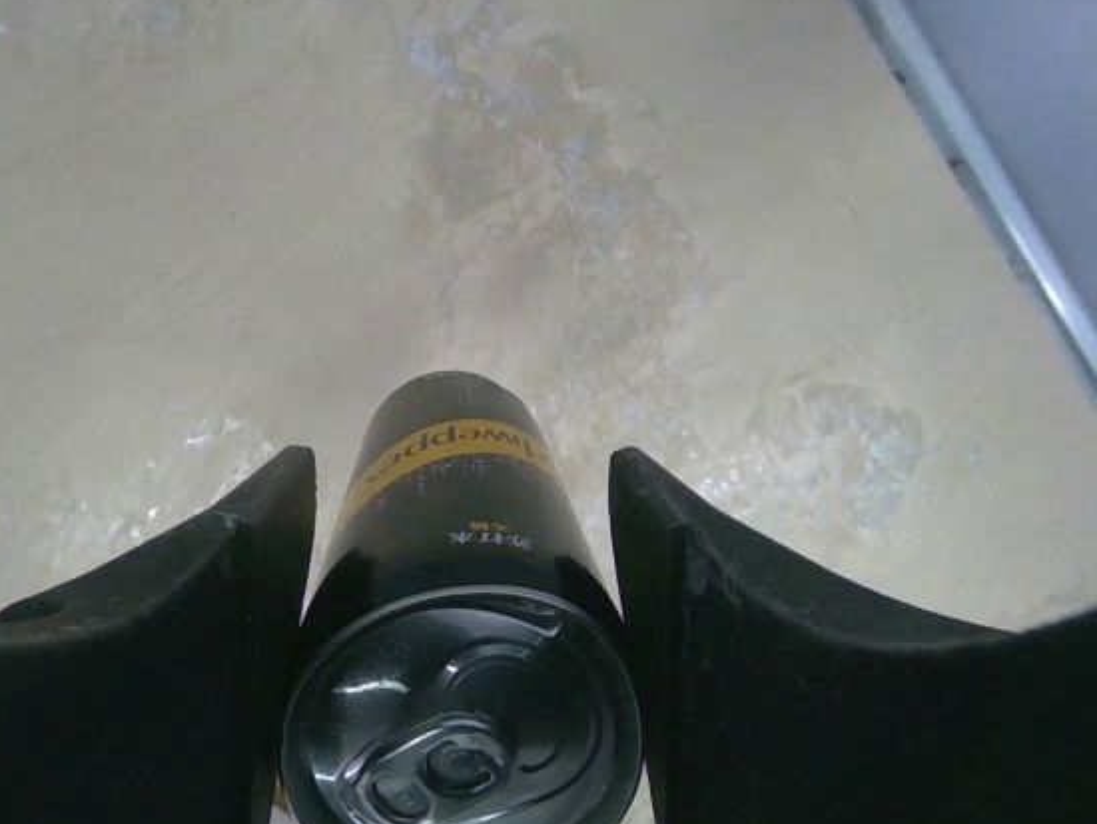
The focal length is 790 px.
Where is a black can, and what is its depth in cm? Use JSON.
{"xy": [465, 719], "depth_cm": 10.8}
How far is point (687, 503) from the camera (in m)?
0.113
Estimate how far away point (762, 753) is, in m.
0.071
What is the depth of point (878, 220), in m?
0.333
